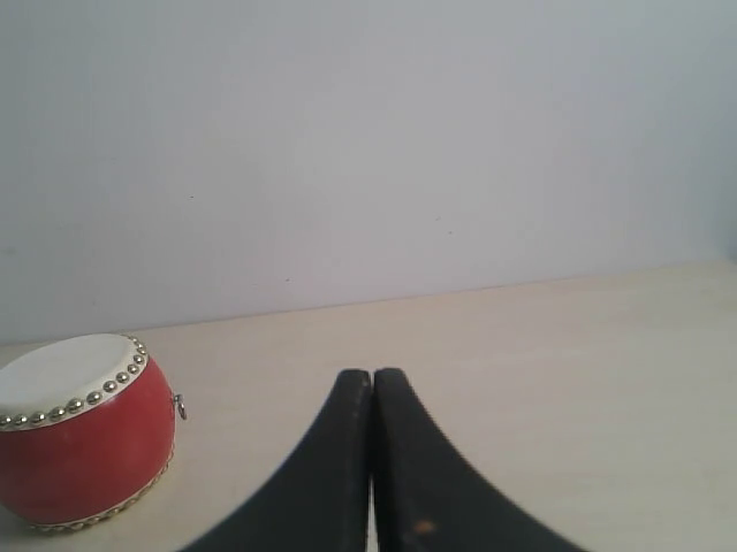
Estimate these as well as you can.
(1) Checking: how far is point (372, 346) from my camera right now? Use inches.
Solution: Around 24.1 in
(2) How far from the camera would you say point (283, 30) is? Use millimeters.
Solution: Around 591 mm
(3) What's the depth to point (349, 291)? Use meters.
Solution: Around 0.714 m
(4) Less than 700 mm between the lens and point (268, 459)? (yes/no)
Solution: Yes
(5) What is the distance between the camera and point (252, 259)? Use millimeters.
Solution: Around 698 mm
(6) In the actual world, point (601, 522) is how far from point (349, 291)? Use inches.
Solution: Around 16.0 in
